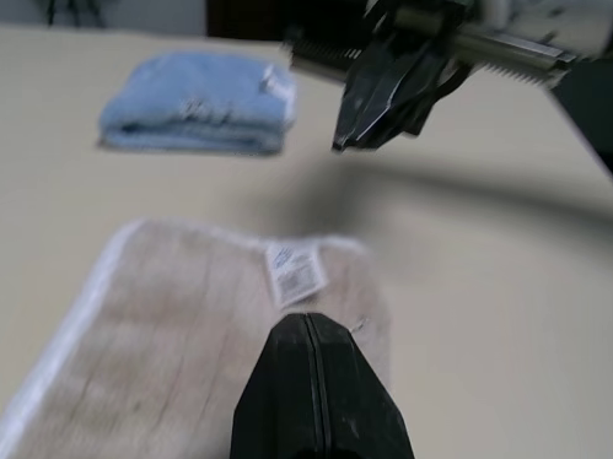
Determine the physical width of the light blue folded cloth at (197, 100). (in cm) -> 15.3 centimeters
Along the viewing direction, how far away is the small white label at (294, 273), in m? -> 0.222 meters
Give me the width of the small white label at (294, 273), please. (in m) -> 0.025 meters
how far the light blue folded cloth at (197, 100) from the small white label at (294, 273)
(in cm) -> 23.0 centimeters
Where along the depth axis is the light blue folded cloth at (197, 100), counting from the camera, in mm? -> 390 millimeters
